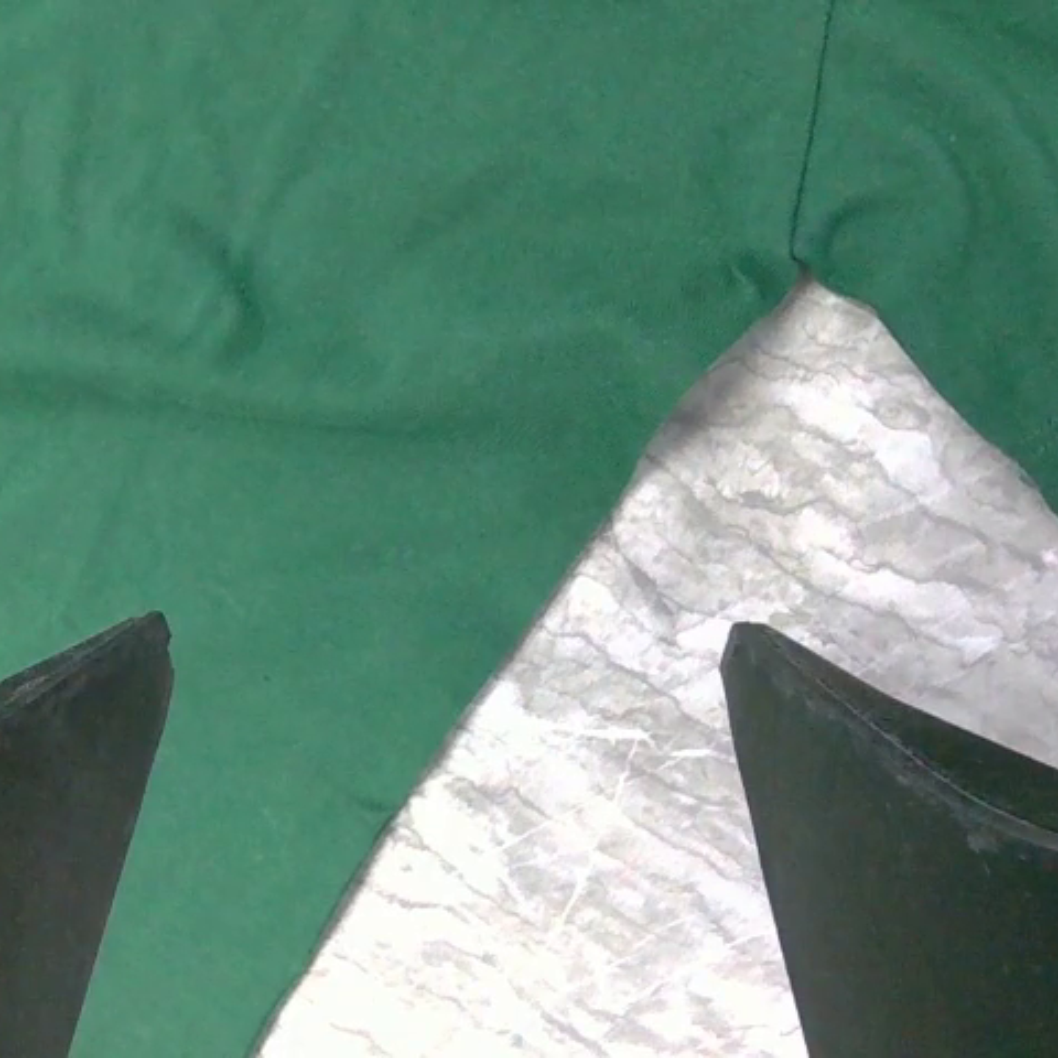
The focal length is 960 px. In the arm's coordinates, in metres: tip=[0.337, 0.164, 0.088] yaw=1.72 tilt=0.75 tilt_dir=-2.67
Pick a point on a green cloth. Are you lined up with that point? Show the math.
Green cloth: at (80, 309)
Spot straight below the gripper: (548, 553)
Error right in the image ≈ -0.118 m
Error up in the image ≈ 0.056 m
Image right, in the arm's axes = (cos(yaw), sin(yaw)) = (cos(1.72), sin(1.72)) = (-0.149, 0.989)
Image up, in the arm's axes = (-sin(yaw), cos(yaw)) = (-0.989, -0.149)
Move = error right · image right + error up · image up = -0.118 · (-0.149, 0.989) + 0.056 · (-0.989, -0.149) = (-0.038, -0.125) m
Target = tip + move = (0.337, 0.164) + (-0.038, -0.125) = (0.299, 0.039) m
Length of the move = √((-0.038)² + (-0.125)²) = 0.131 m
Lined up (within 0.02 m)? 0.131 ≥ 0.02, so no
